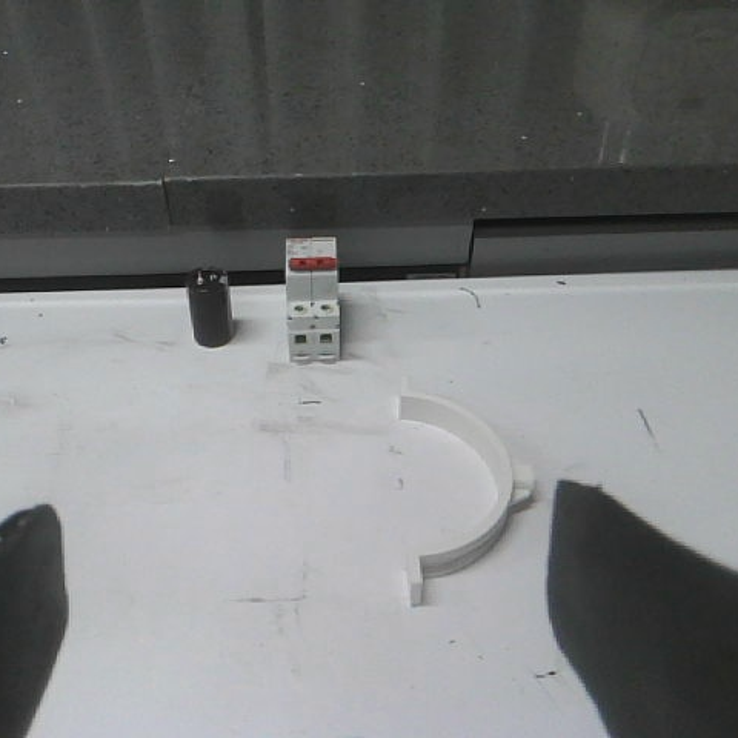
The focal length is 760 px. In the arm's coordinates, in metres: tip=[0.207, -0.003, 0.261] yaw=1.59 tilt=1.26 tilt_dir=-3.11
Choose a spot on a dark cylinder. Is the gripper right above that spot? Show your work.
Dark cylinder: pixel (208, 299)
Where the gripper would land: below the picture
Error right in the picture ≈ -0.074 m
Error up in the picture ≈ 0.356 m
Picture right, in the arm's axes = (cos(yaw), sin(yaw)) = (cos(1.59), sin(1.59)) = (-0.019, 1.000)
Picture up, in the arm's axes = (-sin(yaw), cos(yaw)) = (-1.000, -0.019)
Move = error right × picture right + error up × picture up = -0.074 × (-0.019, 1.000) + 0.356 × (-1.000, -0.019) = (-0.355, -0.081) m
Goal = tip + move = (0.207, -0.003) + (-0.355, -0.081) = (-0.148, -0.084) m
Length of the move = √((-0.355)² + (-0.081)²) = 0.364 m
Lined up (within 0.02 m)? 0.364 ≥ 0.02, so no
